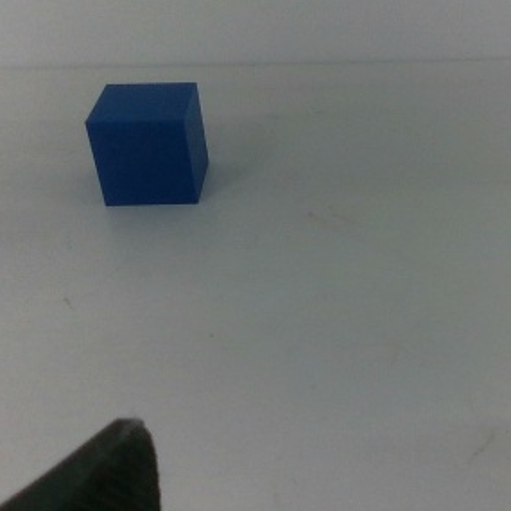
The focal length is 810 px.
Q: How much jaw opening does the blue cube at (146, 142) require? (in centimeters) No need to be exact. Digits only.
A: 6
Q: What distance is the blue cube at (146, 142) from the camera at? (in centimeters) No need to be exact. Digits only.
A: 43
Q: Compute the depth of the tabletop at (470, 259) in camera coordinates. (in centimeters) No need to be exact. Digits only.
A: 41
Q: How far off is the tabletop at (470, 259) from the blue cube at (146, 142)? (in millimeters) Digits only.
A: 182
